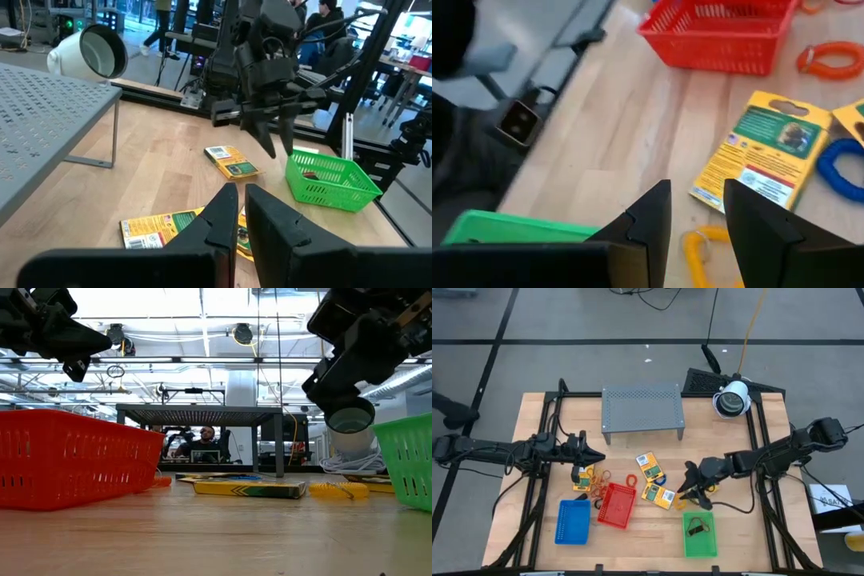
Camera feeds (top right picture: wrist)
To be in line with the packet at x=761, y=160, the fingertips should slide 6 cm to the right.
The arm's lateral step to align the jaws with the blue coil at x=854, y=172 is 12 cm to the right.
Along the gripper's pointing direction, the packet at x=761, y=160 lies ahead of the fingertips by 9 cm.
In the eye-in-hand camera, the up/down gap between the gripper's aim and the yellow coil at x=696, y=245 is 8 cm down.
